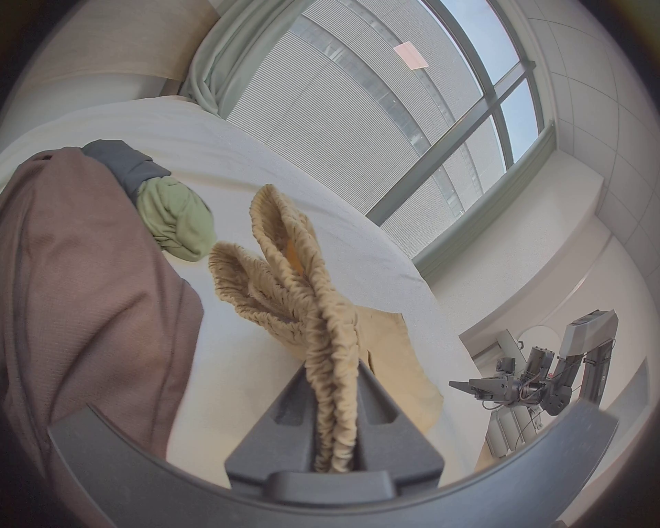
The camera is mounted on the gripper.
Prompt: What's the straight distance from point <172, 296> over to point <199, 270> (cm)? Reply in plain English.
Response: Going straight from point <172, 296> to point <199, 270> covers 5.9 cm.

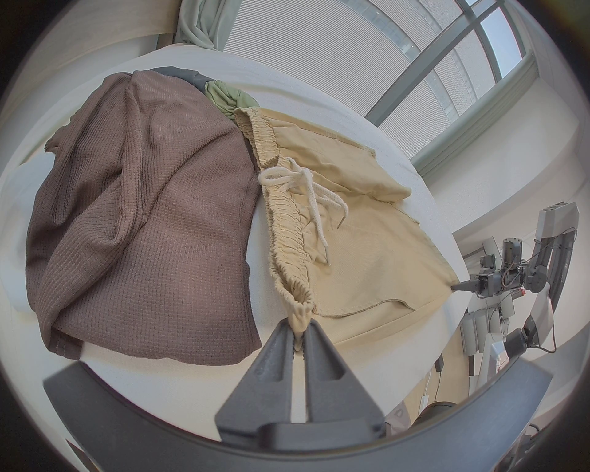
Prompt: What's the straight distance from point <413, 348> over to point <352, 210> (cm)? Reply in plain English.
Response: Going straight from point <413, 348> to point <352, 210> covers 26.2 cm.

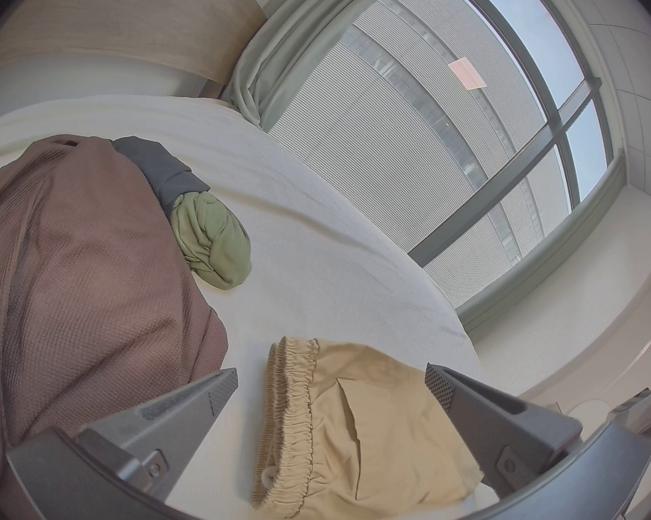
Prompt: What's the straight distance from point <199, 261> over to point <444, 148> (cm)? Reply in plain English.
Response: Going straight from point <199, 261> to point <444, 148> covers 141.6 cm.

